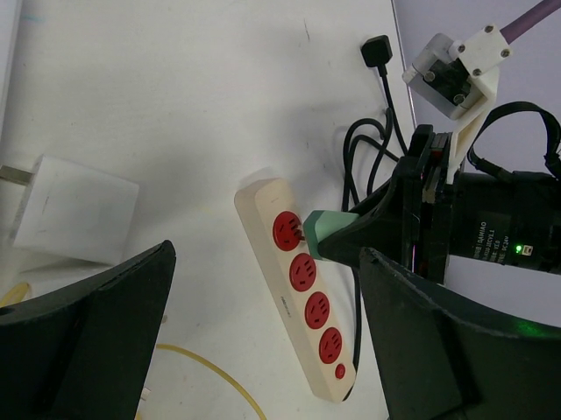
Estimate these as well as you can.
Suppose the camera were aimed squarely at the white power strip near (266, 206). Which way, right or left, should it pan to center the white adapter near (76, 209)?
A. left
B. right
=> A
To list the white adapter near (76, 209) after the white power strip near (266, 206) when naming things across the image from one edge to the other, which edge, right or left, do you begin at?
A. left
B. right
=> B
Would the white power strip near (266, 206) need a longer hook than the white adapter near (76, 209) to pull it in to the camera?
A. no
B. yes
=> B
